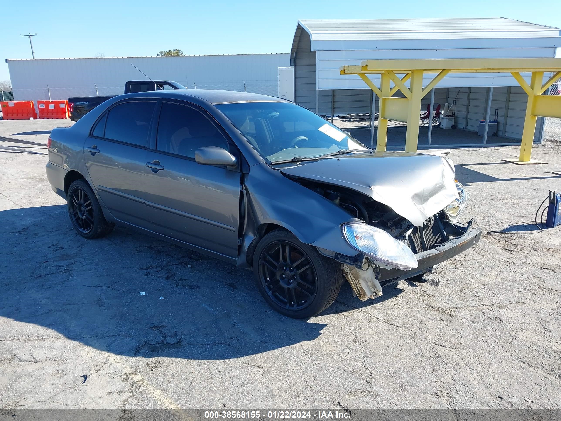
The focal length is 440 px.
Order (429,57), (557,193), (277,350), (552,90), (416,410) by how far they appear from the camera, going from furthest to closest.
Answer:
(552,90) > (429,57) > (557,193) > (277,350) > (416,410)

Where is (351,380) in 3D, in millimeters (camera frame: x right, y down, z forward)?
(465, 1112, 2863)

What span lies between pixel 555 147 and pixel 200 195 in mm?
13916

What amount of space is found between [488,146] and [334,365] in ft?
43.0

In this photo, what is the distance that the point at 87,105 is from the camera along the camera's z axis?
16969mm

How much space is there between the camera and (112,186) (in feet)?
16.0

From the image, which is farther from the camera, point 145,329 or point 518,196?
point 518,196

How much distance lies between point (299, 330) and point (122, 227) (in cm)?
328

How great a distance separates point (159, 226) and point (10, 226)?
2.98 meters

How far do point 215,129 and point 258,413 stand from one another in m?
2.45

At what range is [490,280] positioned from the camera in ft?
14.1

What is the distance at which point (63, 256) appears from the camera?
498cm

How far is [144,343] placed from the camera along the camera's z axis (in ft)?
10.7

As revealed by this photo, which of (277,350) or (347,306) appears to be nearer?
(277,350)

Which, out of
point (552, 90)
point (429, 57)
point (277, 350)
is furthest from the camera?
point (552, 90)

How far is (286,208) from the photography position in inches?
135

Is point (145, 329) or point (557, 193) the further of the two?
point (557, 193)

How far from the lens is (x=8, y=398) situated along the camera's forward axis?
106 inches

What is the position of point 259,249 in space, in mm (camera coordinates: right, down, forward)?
(-175, 322, 3637)

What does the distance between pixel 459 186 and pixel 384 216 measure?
1540 millimetres

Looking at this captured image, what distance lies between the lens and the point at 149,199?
4.45 metres

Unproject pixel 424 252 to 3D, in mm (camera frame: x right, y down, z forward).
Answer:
(1163, 337, 3529)

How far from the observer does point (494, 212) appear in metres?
6.62
